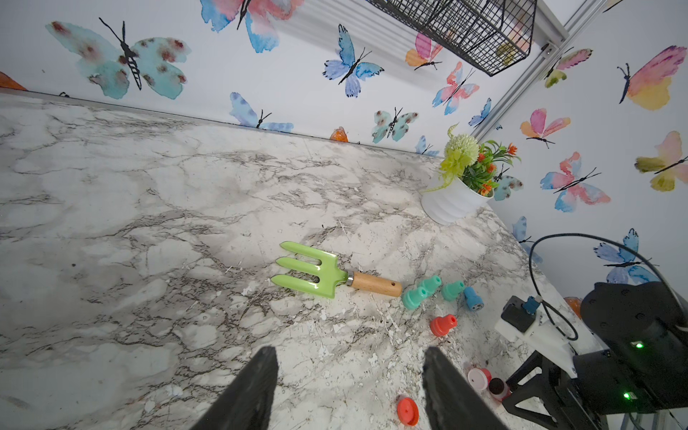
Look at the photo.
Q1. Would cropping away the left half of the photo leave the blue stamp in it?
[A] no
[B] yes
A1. B

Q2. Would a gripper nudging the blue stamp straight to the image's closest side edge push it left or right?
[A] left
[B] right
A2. B

